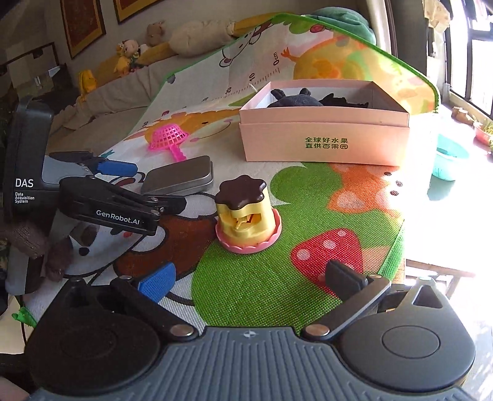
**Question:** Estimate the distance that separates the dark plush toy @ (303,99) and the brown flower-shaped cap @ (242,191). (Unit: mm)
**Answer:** 166 mm

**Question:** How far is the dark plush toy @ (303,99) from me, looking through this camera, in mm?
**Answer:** 252 mm

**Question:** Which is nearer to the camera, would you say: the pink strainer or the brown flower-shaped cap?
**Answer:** the brown flower-shaped cap

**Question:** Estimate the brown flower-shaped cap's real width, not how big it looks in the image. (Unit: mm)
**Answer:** 39 mm

